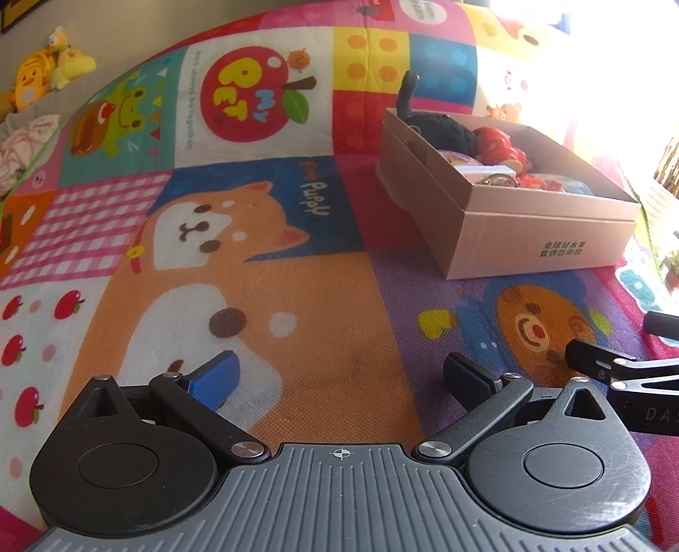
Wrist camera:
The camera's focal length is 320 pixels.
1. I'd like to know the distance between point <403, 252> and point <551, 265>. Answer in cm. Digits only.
11.7
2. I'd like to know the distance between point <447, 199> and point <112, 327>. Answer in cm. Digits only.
23.1
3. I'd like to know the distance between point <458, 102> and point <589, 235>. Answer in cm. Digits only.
27.6
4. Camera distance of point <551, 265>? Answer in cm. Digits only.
20.2
